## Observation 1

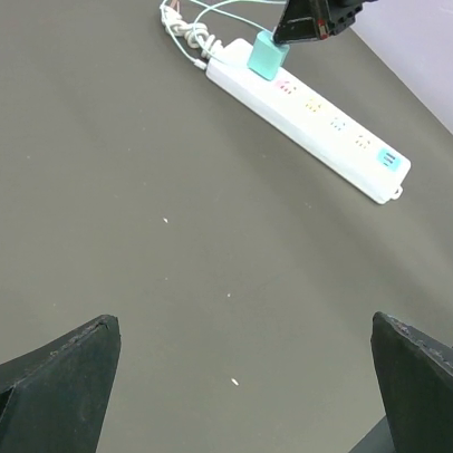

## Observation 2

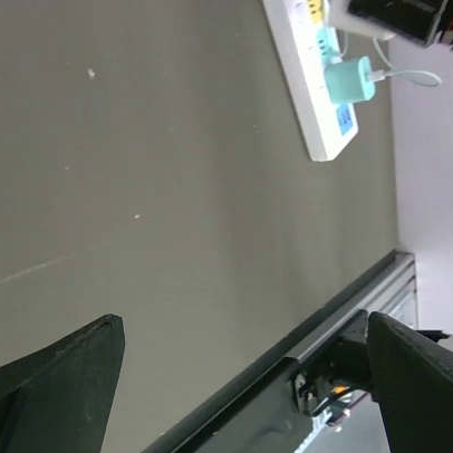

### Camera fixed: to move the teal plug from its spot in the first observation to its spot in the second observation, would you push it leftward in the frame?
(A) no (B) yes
A

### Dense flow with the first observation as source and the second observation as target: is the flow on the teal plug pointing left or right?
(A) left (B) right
B

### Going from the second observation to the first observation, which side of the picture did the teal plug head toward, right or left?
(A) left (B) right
A

